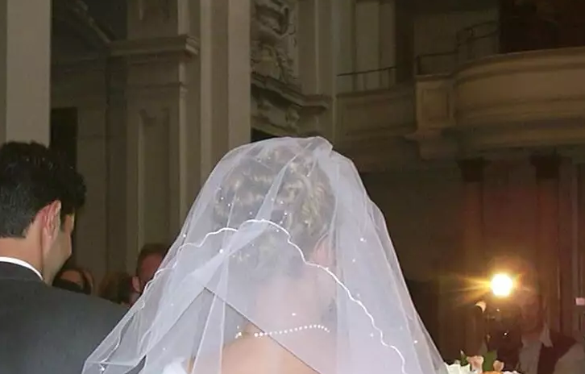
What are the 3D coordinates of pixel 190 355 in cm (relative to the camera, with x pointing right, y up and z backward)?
(-19, -32, -203)

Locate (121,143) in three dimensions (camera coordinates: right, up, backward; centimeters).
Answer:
(-198, 50, -1251)

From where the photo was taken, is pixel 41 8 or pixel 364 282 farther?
pixel 41 8

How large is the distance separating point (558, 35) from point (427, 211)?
140 inches

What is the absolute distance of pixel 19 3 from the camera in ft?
27.9

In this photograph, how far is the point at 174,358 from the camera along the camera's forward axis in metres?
2.02

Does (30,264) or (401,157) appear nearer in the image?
(30,264)

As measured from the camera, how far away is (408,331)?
80.3 inches

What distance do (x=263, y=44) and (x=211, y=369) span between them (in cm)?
1320

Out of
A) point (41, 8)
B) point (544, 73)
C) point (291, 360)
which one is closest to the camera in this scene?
point (291, 360)

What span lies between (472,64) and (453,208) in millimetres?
3873

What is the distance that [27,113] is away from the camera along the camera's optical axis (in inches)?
334

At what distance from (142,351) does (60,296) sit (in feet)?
0.90

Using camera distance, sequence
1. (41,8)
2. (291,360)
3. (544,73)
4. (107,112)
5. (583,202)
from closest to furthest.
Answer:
1. (291,360)
2. (41,8)
3. (107,112)
4. (544,73)
5. (583,202)

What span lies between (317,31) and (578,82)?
12.7 feet

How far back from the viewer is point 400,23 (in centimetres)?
1914

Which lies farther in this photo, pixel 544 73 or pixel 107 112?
pixel 544 73

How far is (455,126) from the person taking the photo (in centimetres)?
1578

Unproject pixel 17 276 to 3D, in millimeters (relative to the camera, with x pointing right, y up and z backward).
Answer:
(-567, -182, -2199)

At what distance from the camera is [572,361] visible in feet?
16.9

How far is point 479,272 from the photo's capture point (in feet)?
55.1

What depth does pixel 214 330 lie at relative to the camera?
199 centimetres

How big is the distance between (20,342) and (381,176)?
665 inches
